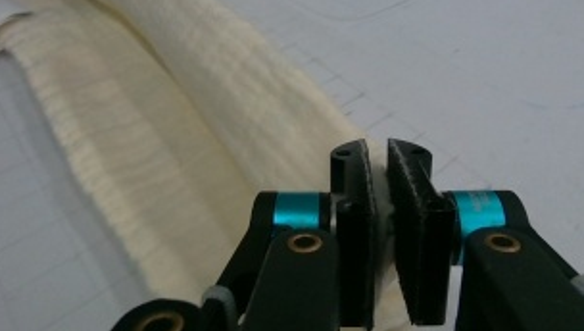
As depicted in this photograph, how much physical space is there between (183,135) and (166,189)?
0.100 ft

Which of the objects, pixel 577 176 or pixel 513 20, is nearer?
pixel 577 176

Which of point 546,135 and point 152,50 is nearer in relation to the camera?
point 546,135

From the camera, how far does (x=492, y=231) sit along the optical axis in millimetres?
69

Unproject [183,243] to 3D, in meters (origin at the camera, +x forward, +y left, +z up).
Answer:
(0.158, 0.039, -0.029)

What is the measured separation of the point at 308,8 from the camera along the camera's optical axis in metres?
0.27

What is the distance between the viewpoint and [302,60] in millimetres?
233

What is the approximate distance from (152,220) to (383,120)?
0.365ft

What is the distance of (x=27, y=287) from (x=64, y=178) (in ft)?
0.16

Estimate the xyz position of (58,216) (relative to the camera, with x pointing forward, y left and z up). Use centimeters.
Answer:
(16.9, 8.8, -1.9)

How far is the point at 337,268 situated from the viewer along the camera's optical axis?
6.2 cm

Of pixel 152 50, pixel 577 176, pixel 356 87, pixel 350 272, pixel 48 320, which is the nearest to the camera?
pixel 350 272

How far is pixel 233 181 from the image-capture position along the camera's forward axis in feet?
0.58

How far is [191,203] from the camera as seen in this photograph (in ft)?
0.56

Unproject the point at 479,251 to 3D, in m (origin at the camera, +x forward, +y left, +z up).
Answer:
(0.064, -0.030, -0.014)

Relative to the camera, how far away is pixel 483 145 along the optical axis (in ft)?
0.61

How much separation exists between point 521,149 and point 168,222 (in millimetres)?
157

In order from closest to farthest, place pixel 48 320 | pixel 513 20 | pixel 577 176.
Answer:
pixel 48 320 < pixel 577 176 < pixel 513 20

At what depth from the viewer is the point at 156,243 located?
0.521 ft

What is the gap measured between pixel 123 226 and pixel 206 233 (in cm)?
3.2

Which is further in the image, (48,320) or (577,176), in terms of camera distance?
(577,176)

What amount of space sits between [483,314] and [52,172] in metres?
0.18

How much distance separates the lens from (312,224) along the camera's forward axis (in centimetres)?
8.0
